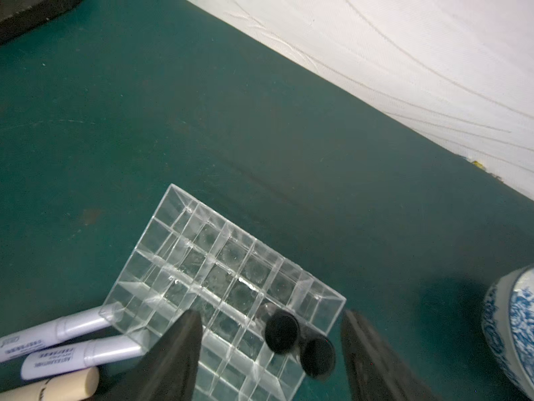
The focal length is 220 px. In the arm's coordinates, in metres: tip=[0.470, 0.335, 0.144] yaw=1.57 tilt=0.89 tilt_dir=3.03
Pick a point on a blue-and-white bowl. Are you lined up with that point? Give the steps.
Blue-and-white bowl: at (532, 301)
Spot straight below the gripper: (251, 312)
Gap right in the picture ≈ 0.280 m
Gap up in the picture ≈ 0.009 m
Picture right, in the arm's axes = (cos(yaw), sin(yaw)) = (cos(1.57), sin(1.57)) = (0.001, 1.000)
Picture up, in the arm's axes = (-sin(yaw), cos(yaw)) = (-1.000, 0.001)
Move = gap right × picture right + gap up × picture up = 0.280 × (0.001, 1.000) + 0.009 × (-1.000, 0.001) = (-0.009, 0.280) m
Goal = tip + move = (0.470, 0.335) + (-0.009, 0.280) = (0.461, 0.615) m
Distance to move = √((-0.009)² + 0.280²) = 0.280 m
Lined up (within 0.02 m)? 0.280 ≥ 0.02, so no
